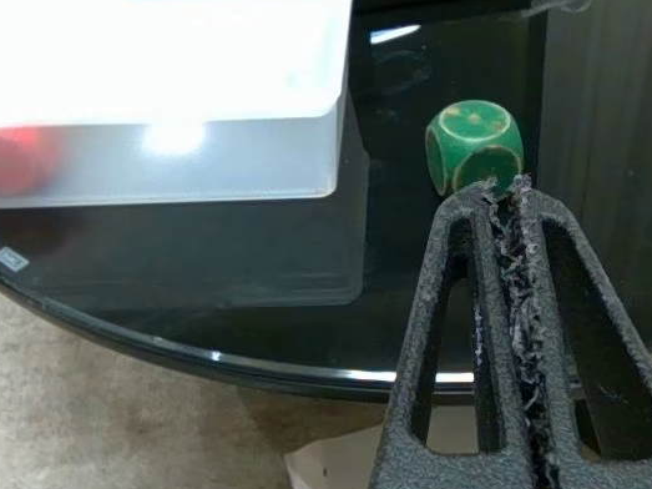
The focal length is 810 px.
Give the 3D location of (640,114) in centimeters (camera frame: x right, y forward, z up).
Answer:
(22.3, 54.8, 9.3)

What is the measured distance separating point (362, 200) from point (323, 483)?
406mm

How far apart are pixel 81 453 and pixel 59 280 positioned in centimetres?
47.0

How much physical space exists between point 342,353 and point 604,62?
0.34m

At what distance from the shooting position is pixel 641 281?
1.435 ft

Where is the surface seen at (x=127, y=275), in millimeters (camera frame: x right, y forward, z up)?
(-111, 473, -17)

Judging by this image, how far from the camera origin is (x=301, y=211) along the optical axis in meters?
0.50

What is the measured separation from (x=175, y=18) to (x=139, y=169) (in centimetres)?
12.9

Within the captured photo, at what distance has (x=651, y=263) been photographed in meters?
0.45

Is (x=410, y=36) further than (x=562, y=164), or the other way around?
(x=410, y=36)

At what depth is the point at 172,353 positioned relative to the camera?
433 millimetres

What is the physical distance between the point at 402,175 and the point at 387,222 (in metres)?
0.05

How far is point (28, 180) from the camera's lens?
19.98 inches

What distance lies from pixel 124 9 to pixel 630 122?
14.03 inches

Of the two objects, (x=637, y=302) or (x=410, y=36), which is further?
(x=410, y=36)

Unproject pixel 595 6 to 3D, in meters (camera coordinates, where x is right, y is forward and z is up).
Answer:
(0.228, 0.656, 0.201)

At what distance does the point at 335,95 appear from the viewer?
0.45 metres

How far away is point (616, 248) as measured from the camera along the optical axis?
457 mm

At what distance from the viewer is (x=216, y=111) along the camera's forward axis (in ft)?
1.49

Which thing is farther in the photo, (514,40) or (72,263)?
(514,40)

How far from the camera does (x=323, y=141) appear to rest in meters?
0.46
